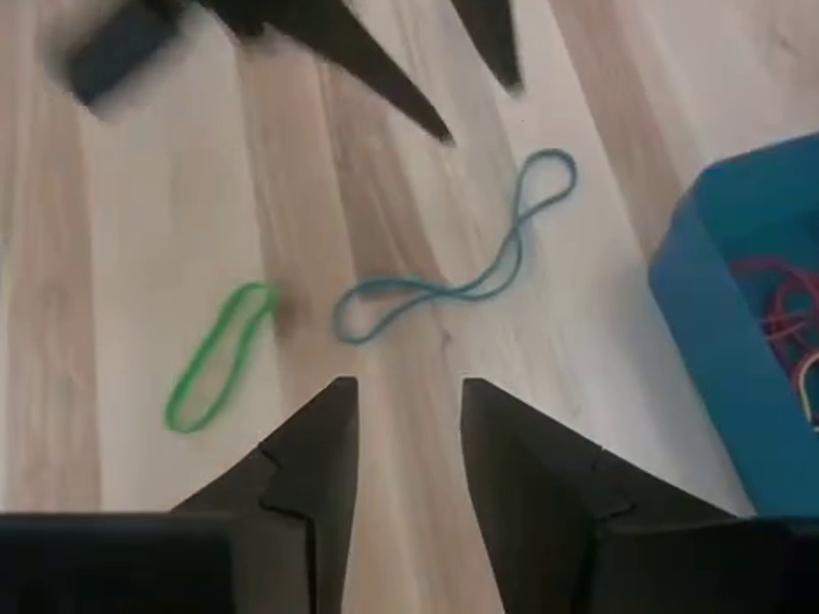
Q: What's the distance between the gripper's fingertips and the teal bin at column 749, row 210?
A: 21 cm.
